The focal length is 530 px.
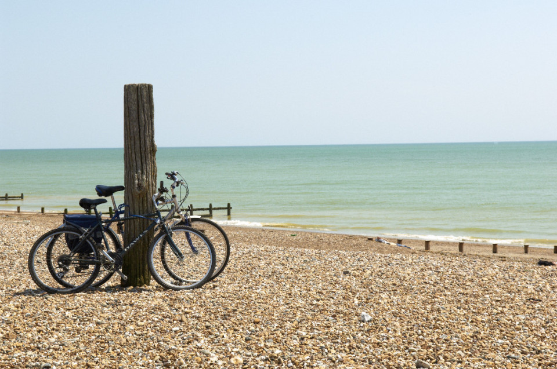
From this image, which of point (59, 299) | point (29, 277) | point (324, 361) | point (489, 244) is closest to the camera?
point (324, 361)

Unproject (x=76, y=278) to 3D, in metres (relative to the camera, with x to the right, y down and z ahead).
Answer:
(-2.65, 1.24, 7.00)

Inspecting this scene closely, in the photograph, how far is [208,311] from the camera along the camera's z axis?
608cm

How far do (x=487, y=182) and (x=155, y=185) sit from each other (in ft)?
169

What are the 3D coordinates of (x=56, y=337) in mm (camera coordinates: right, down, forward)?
(-2151, 1485, 5156)

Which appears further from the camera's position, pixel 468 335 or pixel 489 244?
pixel 489 244

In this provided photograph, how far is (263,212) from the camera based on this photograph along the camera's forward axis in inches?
1220

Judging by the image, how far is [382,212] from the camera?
2988 cm

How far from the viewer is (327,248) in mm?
16188

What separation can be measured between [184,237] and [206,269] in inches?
21.8

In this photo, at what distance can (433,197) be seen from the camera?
38344mm

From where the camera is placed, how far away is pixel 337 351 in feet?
16.6

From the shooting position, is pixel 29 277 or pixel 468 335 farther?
pixel 29 277

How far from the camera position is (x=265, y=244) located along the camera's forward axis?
15.9m

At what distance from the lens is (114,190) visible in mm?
6879

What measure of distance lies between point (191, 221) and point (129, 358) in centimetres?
262

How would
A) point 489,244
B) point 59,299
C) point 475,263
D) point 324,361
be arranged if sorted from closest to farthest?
point 324,361, point 59,299, point 475,263, point 489,244

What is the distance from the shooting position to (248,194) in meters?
42.9

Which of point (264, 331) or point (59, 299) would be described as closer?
point (264, 331)

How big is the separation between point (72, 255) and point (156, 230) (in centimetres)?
112

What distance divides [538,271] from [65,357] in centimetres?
780

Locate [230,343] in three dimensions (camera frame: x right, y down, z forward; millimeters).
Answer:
(-471, 1545, 5168)

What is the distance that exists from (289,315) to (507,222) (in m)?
22.2
